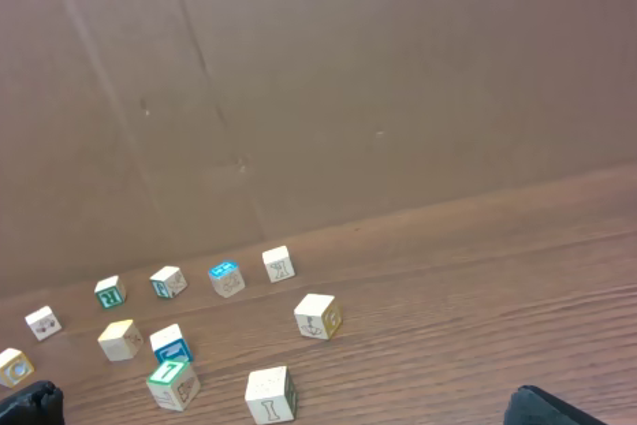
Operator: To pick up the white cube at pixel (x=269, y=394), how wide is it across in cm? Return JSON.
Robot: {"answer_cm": 3.6}
